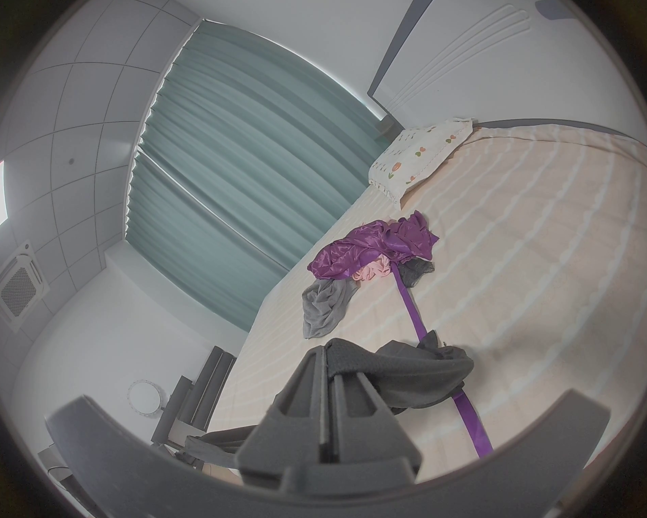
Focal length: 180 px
Could you check which is nearer to the camera, the point at column 457, row 308 or the point at column 448, row 176?

the point at column 457, row 308

How much extra depth does the point at column 270, row 248 have over the point at column 371, row 294?

1.378 m

Compare the depth of the point at column 413, row 106 and the point at column 365, row 315; which is closer to the camera?

the point at column 365, row 315

Where along the depth axis is the point at column 174, row 345, counting from the camera?

1.972 m

What's the distance between the point at column 448, row 176 and the point at column 371, row 294?

0.452 m

Calculate the distance from the point at column 174, row 345 to the point at column 270, row 248.

2.185 m

